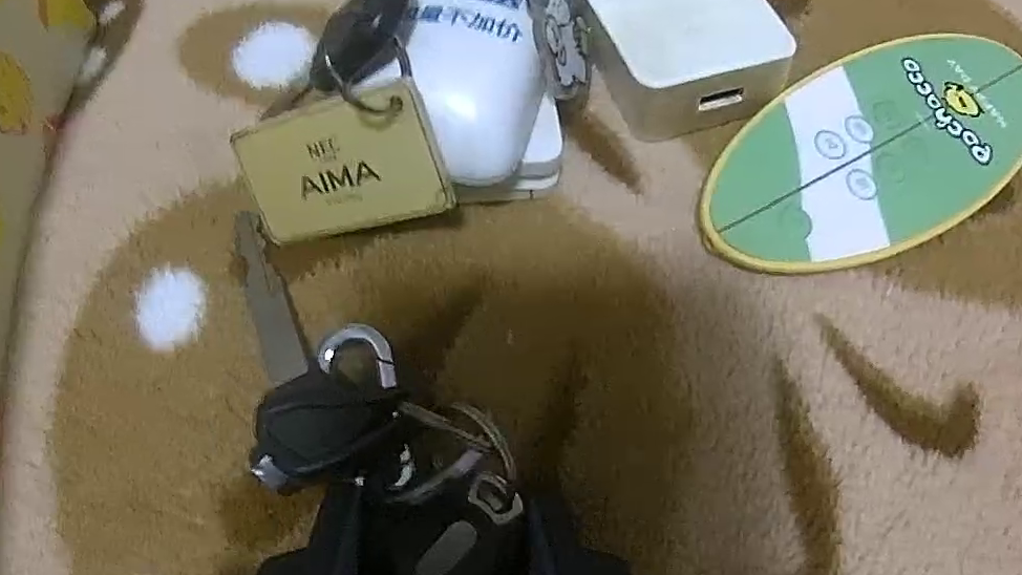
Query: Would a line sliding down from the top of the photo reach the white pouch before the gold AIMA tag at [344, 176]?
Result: yes
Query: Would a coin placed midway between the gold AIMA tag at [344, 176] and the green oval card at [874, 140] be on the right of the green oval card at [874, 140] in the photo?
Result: no
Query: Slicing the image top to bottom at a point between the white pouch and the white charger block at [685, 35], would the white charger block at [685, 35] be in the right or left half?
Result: right
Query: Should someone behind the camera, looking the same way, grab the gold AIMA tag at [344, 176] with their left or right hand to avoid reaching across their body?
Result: left
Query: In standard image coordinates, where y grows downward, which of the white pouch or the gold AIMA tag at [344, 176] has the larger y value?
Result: the gold AIMA tag
